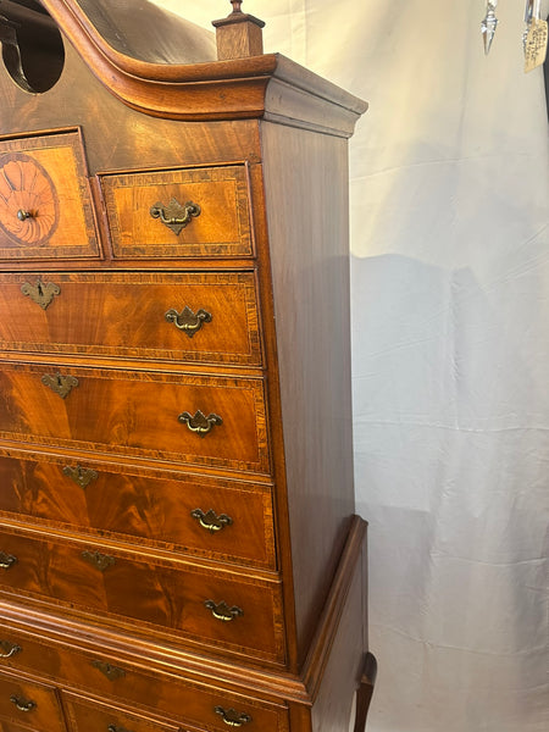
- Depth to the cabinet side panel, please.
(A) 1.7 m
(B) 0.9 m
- A
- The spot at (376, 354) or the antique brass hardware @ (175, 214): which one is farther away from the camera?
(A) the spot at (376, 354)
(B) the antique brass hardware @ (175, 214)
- A
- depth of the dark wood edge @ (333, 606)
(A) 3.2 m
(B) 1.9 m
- B
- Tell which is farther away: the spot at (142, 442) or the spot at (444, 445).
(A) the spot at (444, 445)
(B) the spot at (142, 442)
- A
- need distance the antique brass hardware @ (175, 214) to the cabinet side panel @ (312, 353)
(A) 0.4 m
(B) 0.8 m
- A
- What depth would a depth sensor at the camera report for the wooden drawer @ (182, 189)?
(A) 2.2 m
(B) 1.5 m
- B
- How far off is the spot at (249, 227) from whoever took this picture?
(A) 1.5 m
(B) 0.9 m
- A
